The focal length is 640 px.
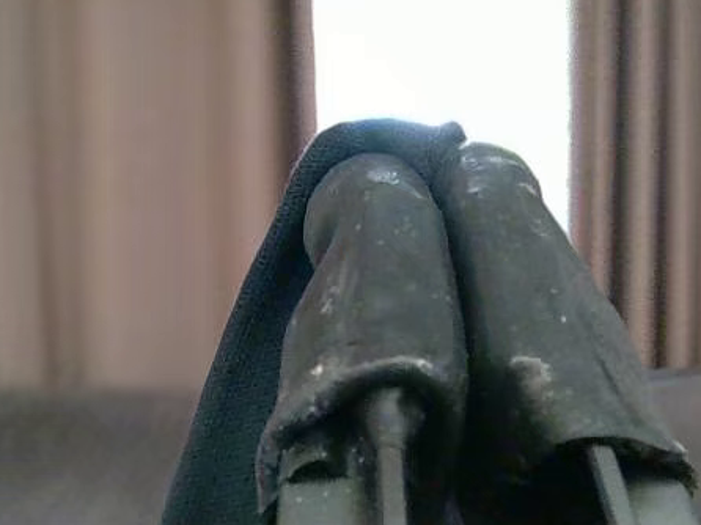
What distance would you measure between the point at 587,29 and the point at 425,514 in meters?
1.051

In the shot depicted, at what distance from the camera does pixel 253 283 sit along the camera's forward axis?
0.100 meters

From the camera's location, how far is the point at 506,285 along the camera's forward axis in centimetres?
6.6

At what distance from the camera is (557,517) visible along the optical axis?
0.078 metres

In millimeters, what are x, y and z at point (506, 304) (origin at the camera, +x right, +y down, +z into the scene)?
(16, 4, 66)

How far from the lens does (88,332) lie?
101.1 cm

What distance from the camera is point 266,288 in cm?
9.9

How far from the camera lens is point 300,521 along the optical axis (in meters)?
0.073

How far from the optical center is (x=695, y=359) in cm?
102.2

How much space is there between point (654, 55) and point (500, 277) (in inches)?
42.07

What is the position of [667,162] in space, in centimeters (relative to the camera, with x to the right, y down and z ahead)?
(50.4, -15.9, 100.6)

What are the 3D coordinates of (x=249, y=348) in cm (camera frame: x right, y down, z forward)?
(-1.6, 1.3, 9.9)

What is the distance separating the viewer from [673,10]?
3.168 feet

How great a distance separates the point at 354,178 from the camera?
0.269ft

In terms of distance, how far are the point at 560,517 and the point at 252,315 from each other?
0.052m

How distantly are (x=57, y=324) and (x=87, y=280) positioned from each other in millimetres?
88
